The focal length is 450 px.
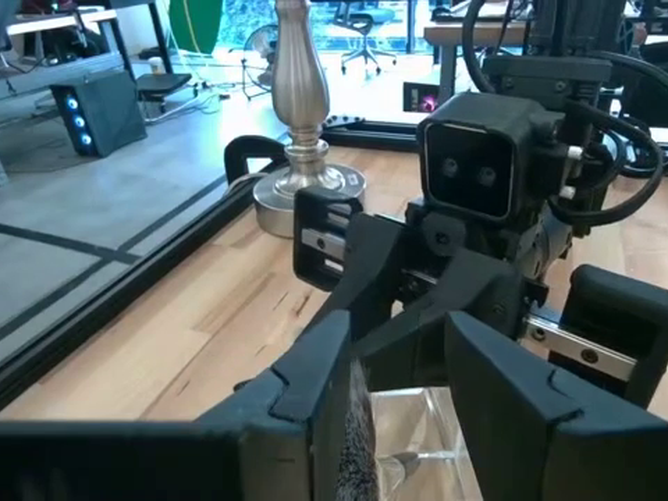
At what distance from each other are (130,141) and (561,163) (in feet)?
11.95

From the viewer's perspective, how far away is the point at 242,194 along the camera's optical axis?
1.761ft

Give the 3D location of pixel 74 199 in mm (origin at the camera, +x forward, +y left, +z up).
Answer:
(2610, 1456, 286)

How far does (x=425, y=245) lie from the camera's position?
20.4cm

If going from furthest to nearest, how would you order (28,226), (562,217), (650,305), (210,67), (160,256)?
(210,67) → (28,226) → (160,256) → (562,217) → (650,305)

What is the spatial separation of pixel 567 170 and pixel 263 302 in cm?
27.2

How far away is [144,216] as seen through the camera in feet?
7.74

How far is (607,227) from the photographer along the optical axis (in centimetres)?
43.7

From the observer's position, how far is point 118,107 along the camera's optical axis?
3249 mm

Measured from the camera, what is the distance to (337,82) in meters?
3.93

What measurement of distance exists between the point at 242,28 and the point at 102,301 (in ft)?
15.52

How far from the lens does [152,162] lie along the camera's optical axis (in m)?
3.01

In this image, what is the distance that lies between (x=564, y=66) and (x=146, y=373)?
32.9cm

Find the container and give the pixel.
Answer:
[433,432]

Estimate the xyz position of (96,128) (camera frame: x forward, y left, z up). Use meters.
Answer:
(3.125, 1.596, 0.822)

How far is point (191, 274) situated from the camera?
43.3cm

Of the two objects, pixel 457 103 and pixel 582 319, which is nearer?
pixel 582 319

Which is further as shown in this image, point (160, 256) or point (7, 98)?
point (7, 98)
